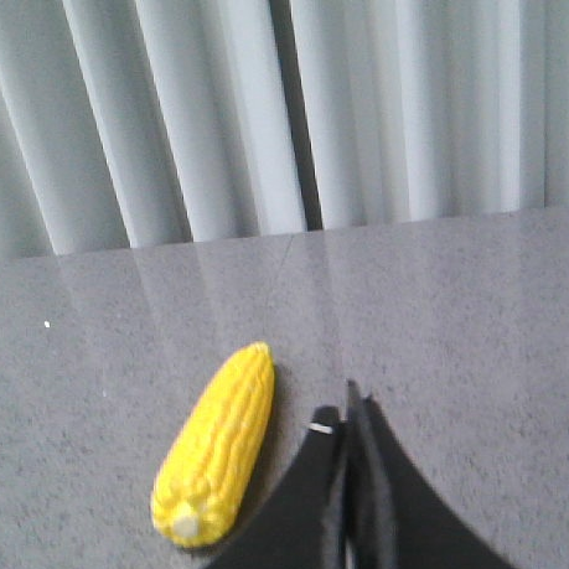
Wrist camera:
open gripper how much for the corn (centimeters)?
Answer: About 5 centimetres, judging by the image.
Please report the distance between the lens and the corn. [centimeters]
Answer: Its depth is about 35 centimetres.
